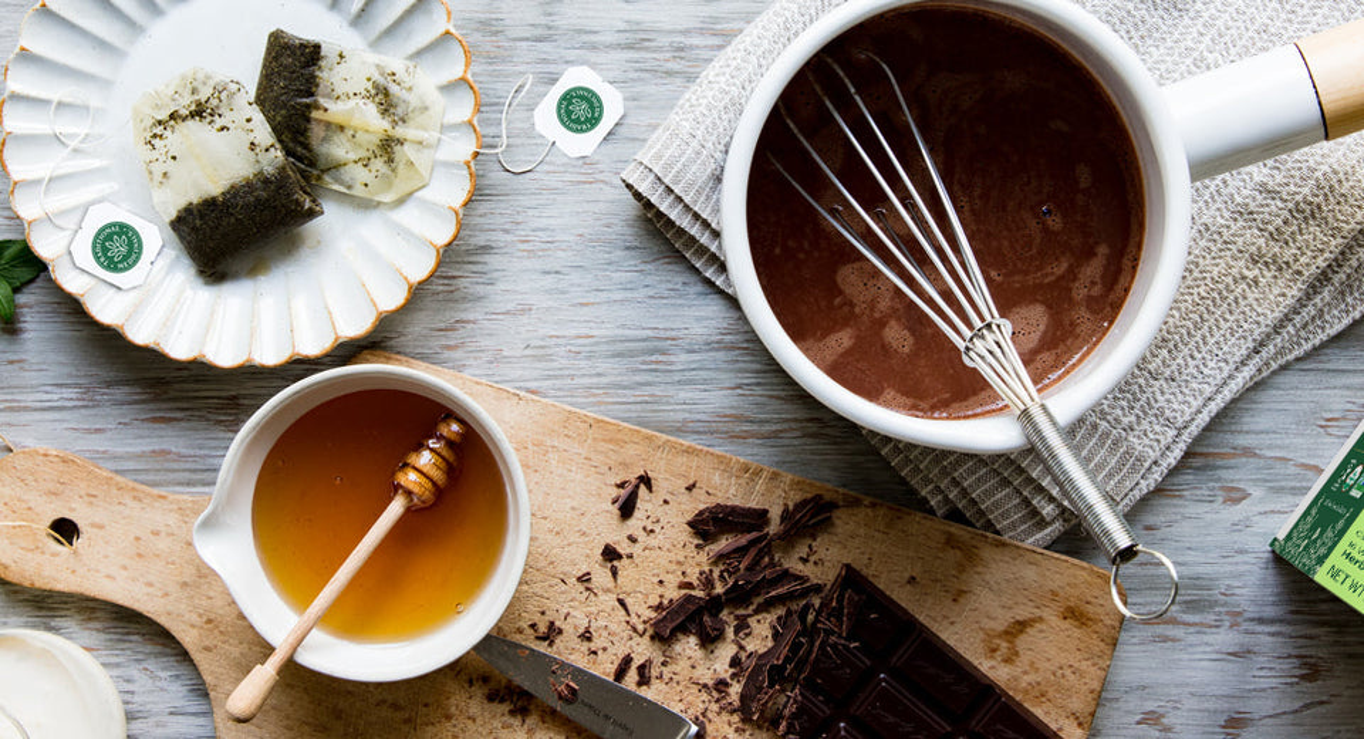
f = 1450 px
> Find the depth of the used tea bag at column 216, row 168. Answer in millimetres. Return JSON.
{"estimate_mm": 520}
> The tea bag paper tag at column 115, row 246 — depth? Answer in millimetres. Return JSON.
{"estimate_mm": 522}
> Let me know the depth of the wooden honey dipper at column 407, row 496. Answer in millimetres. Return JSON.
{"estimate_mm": 487}
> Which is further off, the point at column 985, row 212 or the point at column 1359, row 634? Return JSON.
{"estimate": "point at column 1359, row 634"}
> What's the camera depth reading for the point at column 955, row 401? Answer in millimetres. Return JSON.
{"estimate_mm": 457}
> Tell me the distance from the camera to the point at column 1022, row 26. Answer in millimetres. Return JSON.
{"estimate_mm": 445}
